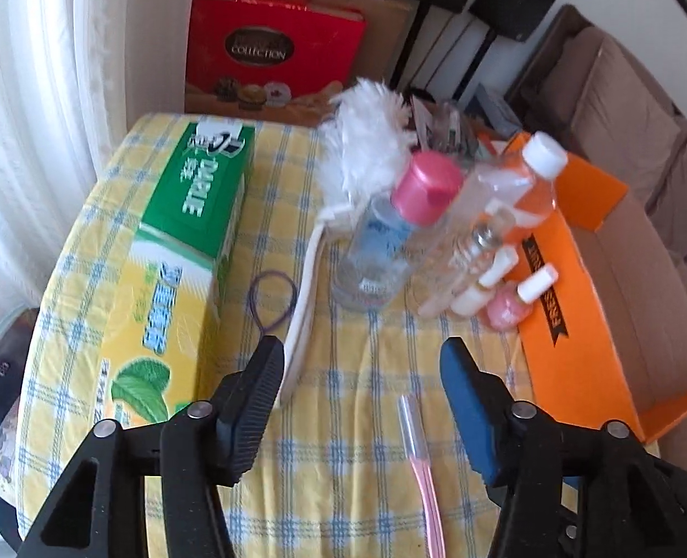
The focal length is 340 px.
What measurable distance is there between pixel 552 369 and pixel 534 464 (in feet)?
0.679

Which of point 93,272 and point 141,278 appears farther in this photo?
point 93,272

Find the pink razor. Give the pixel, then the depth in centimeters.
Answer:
(423, 475), 18.4 centimeters

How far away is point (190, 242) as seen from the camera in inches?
6.99

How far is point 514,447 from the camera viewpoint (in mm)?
65

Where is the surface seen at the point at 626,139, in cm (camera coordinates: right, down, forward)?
(85.2, -40.9, 69.2)

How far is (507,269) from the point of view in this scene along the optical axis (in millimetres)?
209

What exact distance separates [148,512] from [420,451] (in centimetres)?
16.9

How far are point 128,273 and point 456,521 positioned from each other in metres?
0.248

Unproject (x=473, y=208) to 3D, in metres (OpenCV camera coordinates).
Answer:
(0.088, -0.048, 0.215)

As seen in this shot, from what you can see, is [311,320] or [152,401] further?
[311,320]

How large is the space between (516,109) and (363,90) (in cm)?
86.0

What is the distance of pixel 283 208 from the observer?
26.4 centimetres

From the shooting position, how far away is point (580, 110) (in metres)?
0.701

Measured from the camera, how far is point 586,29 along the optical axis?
60.9 centimetres

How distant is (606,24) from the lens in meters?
0.622

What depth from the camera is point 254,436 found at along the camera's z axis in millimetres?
81
